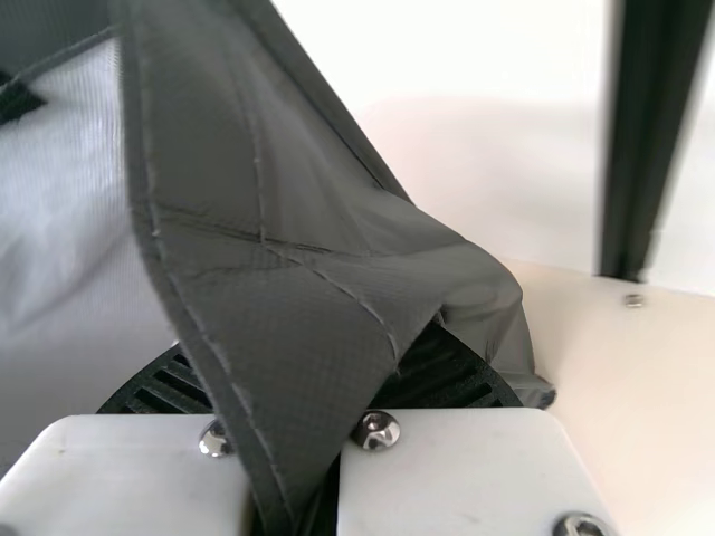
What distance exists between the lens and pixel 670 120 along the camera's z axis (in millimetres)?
242

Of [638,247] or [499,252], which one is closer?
[638,247]

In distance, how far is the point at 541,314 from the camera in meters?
0.433

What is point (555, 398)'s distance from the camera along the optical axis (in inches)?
15.39

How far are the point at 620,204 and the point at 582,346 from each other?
0.146 meters

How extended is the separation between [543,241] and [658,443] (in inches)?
7.46

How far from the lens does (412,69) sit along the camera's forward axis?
29.0 cm

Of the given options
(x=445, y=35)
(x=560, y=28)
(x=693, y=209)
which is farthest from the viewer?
(x=693, y=209)

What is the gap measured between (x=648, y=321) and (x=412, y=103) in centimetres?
28.7

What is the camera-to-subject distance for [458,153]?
348 mm

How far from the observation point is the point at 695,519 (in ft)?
1.040

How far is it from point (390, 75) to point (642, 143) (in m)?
0.166

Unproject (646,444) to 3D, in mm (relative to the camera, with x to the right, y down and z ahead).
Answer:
(231, 143, 348)

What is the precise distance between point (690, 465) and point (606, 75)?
29.8cm

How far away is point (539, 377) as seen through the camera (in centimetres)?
40.2

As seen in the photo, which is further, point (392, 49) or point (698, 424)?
point (698, 424)

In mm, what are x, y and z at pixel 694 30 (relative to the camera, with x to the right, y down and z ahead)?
(152, -107, 197)

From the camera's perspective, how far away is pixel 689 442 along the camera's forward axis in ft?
1.111

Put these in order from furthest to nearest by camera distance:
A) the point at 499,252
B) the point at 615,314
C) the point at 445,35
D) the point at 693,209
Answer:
the point at 499,252
the point at 615,314
the point at 693,209
the point at 445,35

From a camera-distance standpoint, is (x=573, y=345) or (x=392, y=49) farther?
(x=573, y=345)

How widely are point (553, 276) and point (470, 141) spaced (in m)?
0.193

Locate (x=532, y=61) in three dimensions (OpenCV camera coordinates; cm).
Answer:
(9.9, -11.7, 24.8)

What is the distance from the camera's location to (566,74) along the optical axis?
0.808ft
